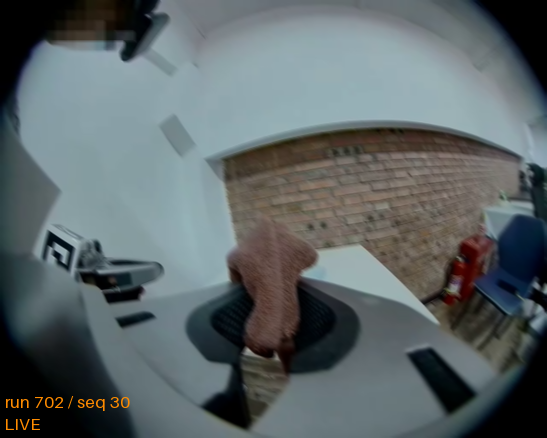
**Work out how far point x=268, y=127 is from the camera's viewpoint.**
I'd say 0.61 m.

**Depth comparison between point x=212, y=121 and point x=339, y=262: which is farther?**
That's point x=212, y=121.

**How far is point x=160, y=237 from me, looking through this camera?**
The depth is 0.54 m.

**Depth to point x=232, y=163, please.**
Its depth is about 0.84 m.

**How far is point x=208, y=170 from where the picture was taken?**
The camera is 0.75 m from point x=208, y=170.

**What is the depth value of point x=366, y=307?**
Looks like 0.05 m.

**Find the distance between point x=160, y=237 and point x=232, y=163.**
That's roughly 0.64 m.

